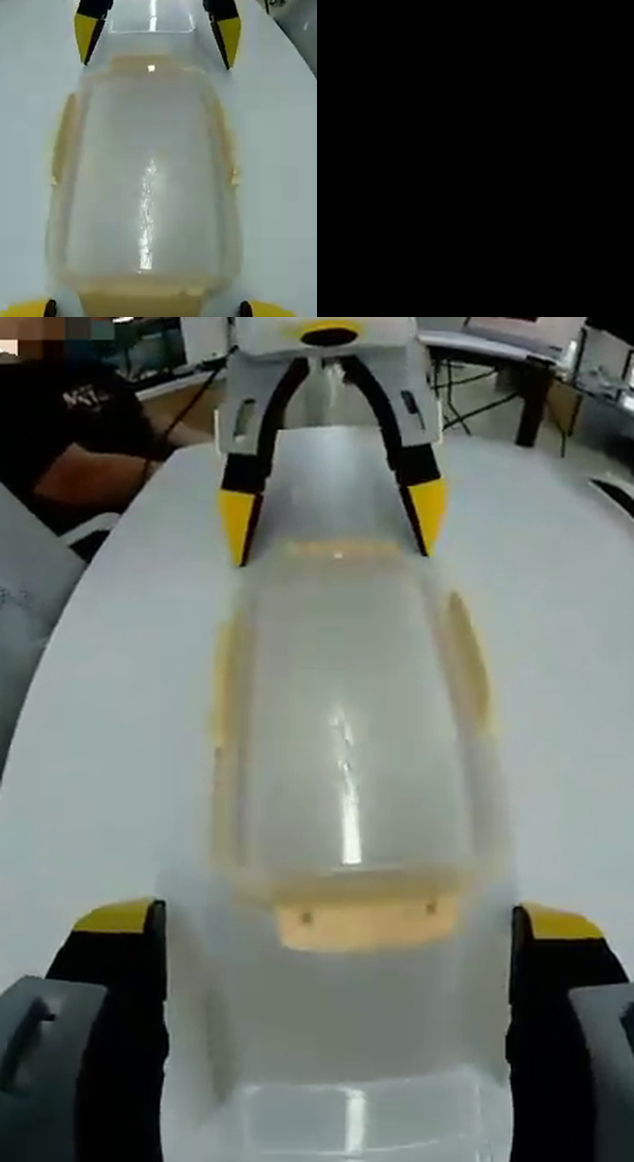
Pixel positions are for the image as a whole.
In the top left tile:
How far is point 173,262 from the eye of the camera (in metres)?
0.12

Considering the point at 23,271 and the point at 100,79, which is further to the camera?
the point at 100,79

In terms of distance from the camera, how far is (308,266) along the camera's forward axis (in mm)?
122

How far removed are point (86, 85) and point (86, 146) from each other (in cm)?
6.7

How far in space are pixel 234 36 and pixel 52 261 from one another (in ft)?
0.70

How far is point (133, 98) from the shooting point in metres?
0.19

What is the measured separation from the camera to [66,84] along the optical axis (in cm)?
19.9

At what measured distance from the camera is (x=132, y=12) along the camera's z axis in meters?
0.28

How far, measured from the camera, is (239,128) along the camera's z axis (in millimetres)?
177

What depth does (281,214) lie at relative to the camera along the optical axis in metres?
0.14

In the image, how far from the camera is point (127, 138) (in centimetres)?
16.6

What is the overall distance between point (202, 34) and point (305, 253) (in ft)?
0.81

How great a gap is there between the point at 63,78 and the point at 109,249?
0.531ft

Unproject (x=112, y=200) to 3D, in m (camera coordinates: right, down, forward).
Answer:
(-0.028, 0.025, 0.142)

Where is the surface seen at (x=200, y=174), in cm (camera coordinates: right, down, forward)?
(2.7, 1.0, 15.3)

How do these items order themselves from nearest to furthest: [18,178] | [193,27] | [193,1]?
[18,178], [193,27], [193,1]

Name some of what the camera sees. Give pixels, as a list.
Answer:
- clear plastic food container (148, 184)

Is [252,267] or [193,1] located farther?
[193,1]
